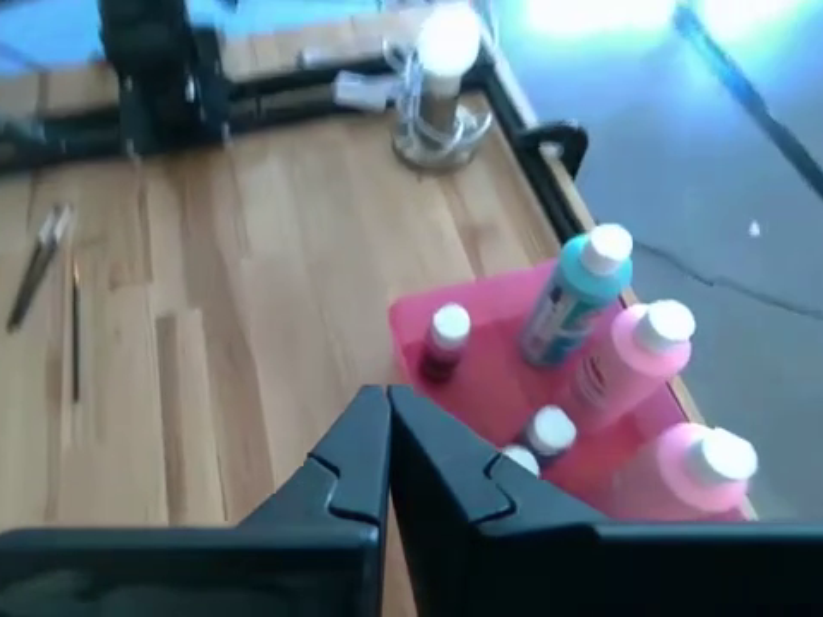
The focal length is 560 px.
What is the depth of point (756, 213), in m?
1.596
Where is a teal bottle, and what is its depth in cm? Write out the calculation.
Location: (592, 275)
Edge pixels: (548, 281), (603, 308)
Size in pixels = sqrt((603 - 548)^2 + (308 - 281)^2) = 61 px
True size ≈ 4.2 cm
Distance from the camera = focal length * true size / size in pixels = 560 * 4.2 / 61 = 38.6 cm
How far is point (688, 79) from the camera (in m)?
1.879
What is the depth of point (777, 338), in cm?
140.1
